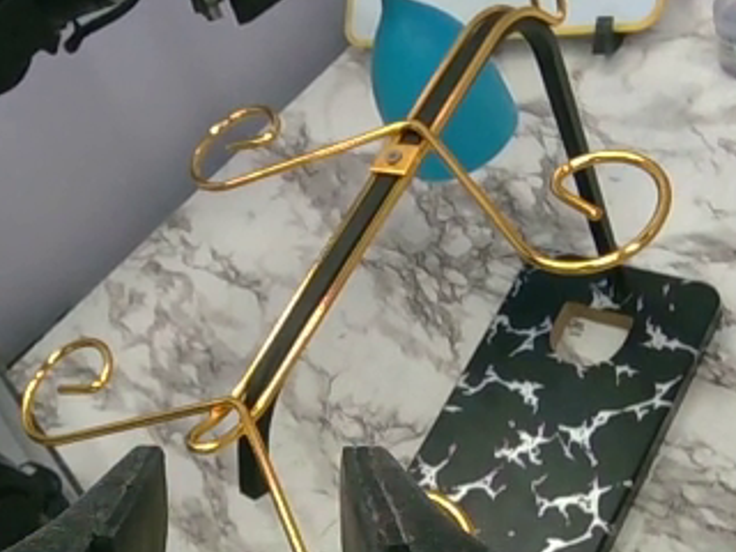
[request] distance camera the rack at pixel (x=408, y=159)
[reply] Maybe 39.7 cm.
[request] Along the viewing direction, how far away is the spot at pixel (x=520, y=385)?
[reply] Around 61.7 cm.
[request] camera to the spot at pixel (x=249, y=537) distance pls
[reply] Approximately 64.7 cm.
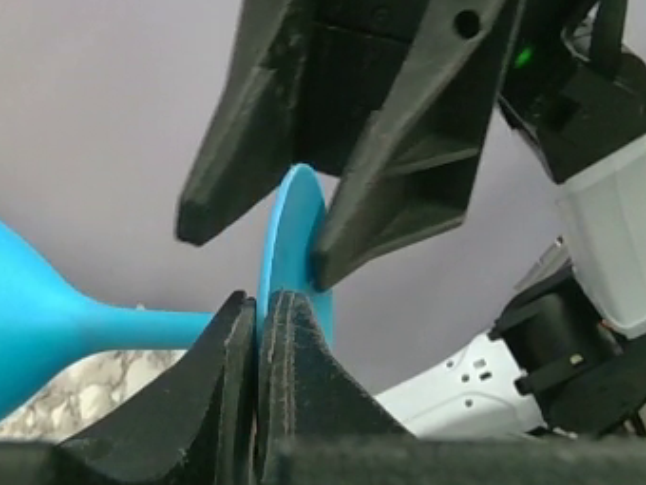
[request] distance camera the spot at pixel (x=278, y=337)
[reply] Maybe 11.6 cm.
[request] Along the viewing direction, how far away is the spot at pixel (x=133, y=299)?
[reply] Around 84.3 cm.
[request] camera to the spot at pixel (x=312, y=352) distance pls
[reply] Approximately 10.9 cm.
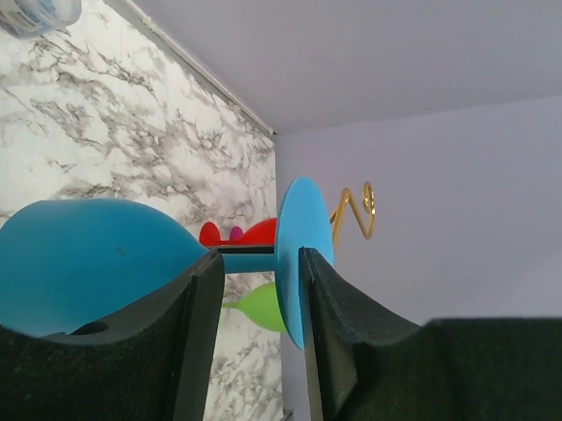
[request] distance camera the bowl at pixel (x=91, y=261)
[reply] Maybe 17.4 cm.
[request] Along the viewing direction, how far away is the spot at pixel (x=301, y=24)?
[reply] Around 58.8 cm.
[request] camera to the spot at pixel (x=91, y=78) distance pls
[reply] Approximately 43.1 cm.
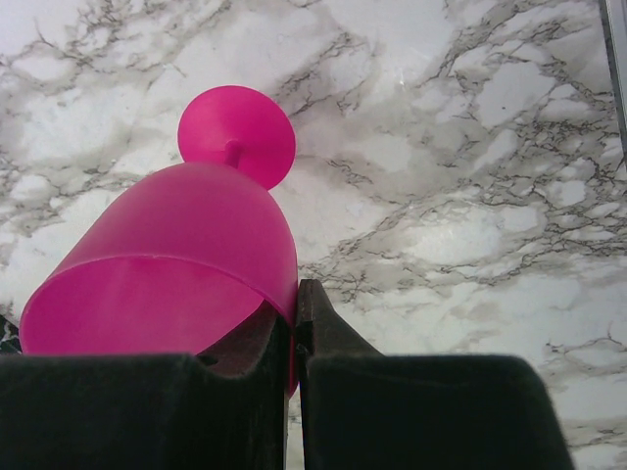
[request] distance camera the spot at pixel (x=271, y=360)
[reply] Maybe 7.2 cm.
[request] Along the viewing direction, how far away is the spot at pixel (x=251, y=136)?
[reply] Around 23.8 cm.
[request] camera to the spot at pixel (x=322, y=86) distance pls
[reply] Approximately 30.7 cm.
